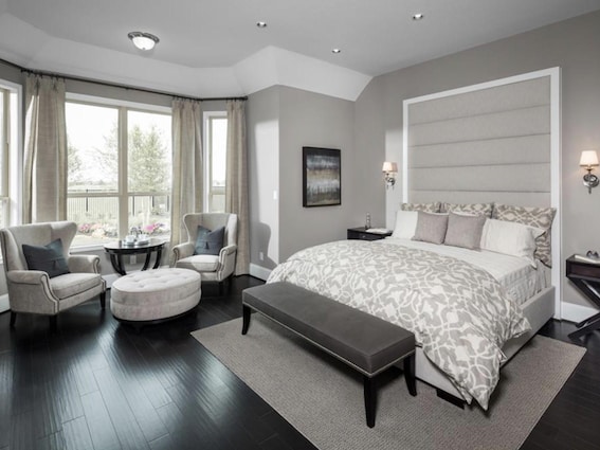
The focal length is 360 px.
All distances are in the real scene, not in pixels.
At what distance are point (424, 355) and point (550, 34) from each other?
11.8 feet

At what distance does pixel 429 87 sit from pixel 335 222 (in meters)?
2.32

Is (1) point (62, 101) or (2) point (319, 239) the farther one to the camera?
(2) point (319, 239)

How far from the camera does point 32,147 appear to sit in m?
4.22

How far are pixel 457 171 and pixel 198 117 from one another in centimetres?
379

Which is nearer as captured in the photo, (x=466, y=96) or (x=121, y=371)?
(x=121, y=371)

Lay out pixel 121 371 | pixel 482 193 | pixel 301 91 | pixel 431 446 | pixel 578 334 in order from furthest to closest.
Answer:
pixel 301 91, pixel 482 193, pixel 578 334, pixel 121 371, pixel 431 446

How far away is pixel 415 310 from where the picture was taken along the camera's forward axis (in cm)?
244

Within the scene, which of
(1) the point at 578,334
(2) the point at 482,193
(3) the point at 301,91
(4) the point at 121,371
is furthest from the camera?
(3) the point at 301,91

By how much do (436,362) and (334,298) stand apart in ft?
3.20

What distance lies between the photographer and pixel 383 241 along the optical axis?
412 centimetres

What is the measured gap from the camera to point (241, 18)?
3688mm

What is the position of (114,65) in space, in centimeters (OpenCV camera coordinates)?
(-236, -204, 467)

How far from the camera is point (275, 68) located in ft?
15.4

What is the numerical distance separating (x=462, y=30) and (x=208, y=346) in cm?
413

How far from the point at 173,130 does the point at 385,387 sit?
451 cm

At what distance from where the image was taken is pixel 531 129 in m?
3.89

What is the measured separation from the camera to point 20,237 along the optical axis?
12.4 feet

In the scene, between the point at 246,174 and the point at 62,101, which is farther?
the point at 246,174

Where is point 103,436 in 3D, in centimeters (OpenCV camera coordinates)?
(-110, 119, 206)

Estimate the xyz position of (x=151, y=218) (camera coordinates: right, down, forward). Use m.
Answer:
(-2.21, -0.09, 5.46)

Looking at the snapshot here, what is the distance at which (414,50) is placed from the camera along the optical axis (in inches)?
177

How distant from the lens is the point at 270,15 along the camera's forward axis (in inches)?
143
